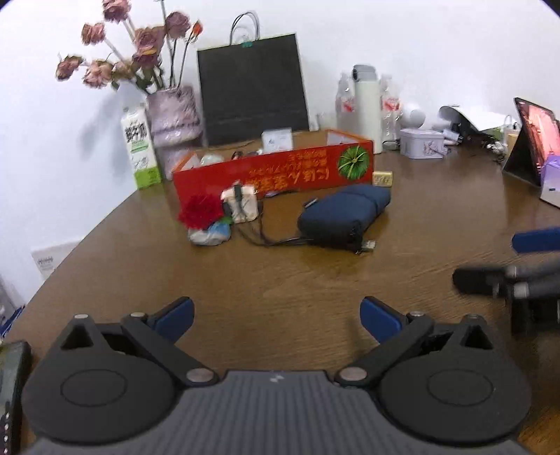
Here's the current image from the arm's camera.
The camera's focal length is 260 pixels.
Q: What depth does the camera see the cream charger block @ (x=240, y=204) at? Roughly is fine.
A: 33 centimeters
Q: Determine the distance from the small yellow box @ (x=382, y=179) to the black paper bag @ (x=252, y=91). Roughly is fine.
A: 38 centimeters
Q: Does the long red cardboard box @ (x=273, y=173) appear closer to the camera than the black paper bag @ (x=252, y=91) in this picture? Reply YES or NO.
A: YES
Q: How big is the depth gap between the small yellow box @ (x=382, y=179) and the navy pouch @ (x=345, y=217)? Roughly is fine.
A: 15 centimeters
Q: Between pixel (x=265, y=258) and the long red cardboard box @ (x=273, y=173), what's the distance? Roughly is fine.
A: 18 centimeters
